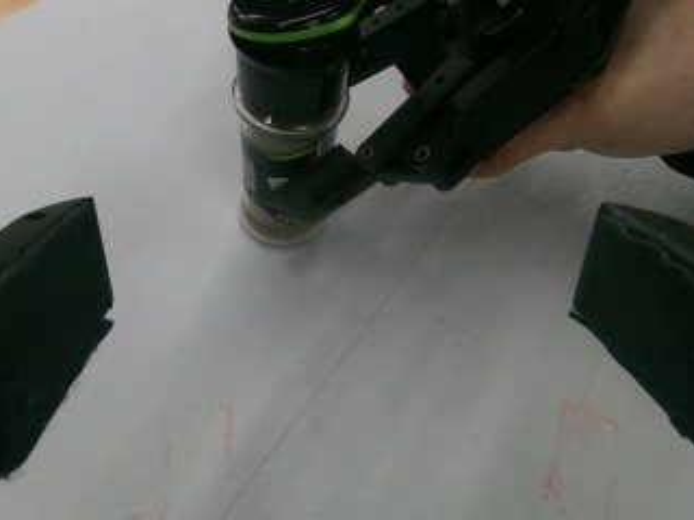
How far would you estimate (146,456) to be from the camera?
0.556 feet

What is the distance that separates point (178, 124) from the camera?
0.256 m

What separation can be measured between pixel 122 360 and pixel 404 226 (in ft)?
0.477

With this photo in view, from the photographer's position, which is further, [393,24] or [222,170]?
[222,170]

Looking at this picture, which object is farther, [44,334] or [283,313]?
[283,313]

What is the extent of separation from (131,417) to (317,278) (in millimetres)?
97

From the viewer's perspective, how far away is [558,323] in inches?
8.88

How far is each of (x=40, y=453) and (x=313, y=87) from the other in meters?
0.163

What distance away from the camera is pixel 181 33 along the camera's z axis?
11.65 inches

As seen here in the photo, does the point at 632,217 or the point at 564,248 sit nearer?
the point at 632,217

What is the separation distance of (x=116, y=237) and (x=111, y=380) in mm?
70

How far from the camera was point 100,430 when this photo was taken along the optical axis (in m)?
0.172

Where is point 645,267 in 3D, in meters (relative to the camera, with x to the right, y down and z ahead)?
(0.047, 0.001, 0.078)

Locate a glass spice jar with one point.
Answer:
(287, 163)

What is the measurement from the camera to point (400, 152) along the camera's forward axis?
0.164 m

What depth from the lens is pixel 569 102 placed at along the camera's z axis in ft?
0.537

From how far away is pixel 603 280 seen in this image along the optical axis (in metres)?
0.086

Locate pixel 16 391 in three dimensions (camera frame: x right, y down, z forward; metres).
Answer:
(-0.045, 0.018, 0.061)
